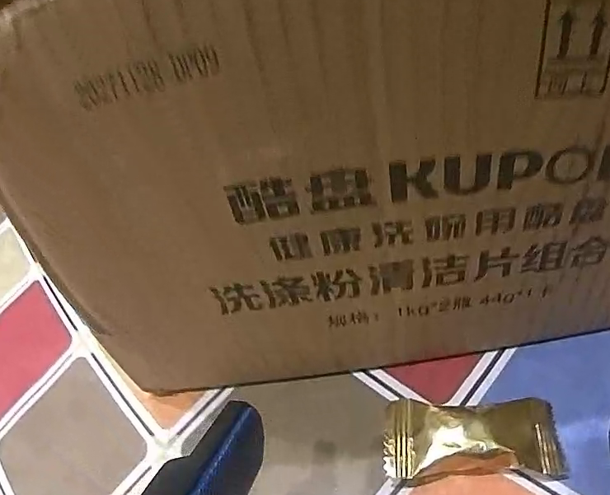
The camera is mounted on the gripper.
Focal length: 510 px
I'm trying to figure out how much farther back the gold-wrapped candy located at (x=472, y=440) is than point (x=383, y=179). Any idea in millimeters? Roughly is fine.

31 millimeters.

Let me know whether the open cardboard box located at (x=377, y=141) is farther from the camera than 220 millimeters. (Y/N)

N.

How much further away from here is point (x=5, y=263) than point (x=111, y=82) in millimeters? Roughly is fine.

186 millimeters.

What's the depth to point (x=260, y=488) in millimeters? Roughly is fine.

158 millimeters.

